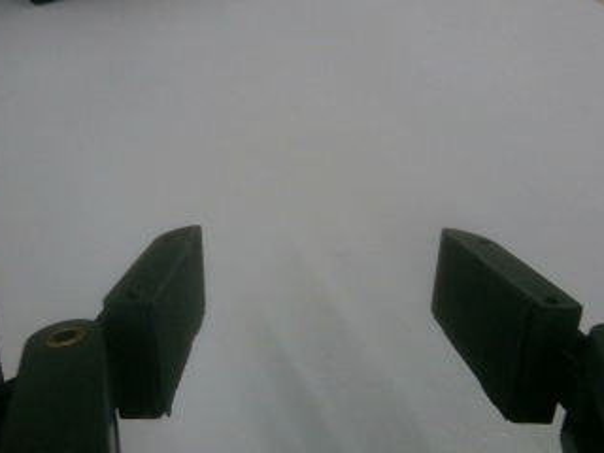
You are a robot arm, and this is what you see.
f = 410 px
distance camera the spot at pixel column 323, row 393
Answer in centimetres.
17.1
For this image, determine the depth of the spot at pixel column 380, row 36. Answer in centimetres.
32.0
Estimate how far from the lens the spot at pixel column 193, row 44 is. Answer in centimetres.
30.2
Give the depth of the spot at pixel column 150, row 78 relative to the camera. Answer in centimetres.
27.7
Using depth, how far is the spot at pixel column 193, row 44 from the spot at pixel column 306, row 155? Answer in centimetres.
13.8
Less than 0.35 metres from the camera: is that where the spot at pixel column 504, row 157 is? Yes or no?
Yes
